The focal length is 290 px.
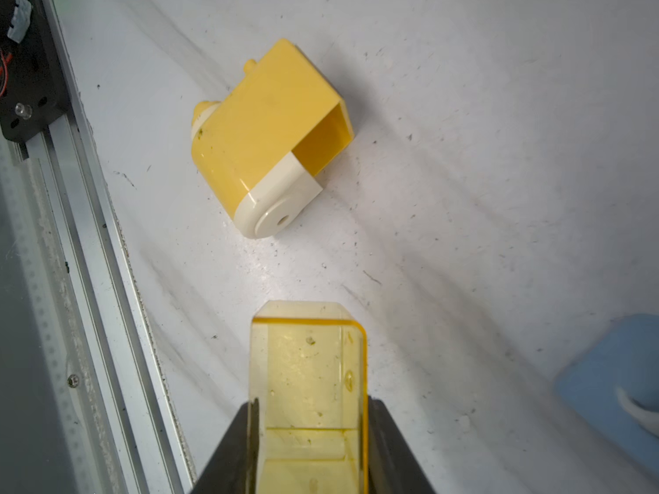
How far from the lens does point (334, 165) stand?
18.9cm

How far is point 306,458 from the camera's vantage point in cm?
7.2

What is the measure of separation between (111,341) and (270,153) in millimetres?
194

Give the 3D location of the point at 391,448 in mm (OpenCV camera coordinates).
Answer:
(15, 46, 73)

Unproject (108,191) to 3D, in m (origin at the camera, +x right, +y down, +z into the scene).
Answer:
(-0.176, -0.041, 0.224)

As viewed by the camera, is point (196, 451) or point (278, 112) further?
point (196, 451)

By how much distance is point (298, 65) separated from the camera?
14.9 cm

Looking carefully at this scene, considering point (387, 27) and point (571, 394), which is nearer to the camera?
point (571, 394)

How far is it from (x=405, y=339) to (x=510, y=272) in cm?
6.6

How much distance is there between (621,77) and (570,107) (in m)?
0.025

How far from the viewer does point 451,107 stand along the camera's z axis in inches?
6.98

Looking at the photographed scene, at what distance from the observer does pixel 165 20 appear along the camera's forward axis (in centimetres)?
22.0

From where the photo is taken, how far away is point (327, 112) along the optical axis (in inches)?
5.67

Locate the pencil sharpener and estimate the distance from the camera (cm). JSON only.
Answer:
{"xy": [266, 144], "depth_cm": 14.9}

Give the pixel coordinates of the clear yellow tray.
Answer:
(308,348)

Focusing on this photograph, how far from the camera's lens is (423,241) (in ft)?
0.579

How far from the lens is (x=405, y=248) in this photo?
0.178m

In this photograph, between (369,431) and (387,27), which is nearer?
(369,431)

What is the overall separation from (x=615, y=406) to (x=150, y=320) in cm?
28.2
